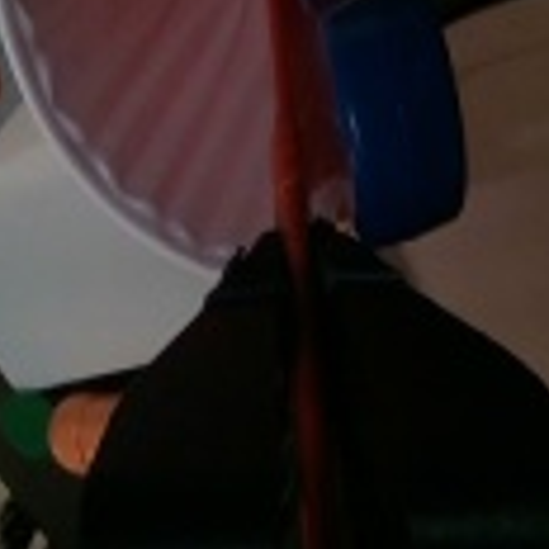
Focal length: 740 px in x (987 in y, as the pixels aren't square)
Prompt: Would you say the surface at <499, 291> or the blue knife near <390, 106> is farther from the camera?
Response: surface at <499, 291>

Prompt: The surface at <82, 281> and the surface at <248, 272>: which one is nearer to the camera?
Response: surface at <248, 272>

Prompt: Measure the blue knife near <390, 106> to the surface at <248, 272>, straight line. (Unit: cm)
Response: 3.0

Prompt: quick q: the surface at <234, 125> under 10 centimetres from the cam?
Response: no

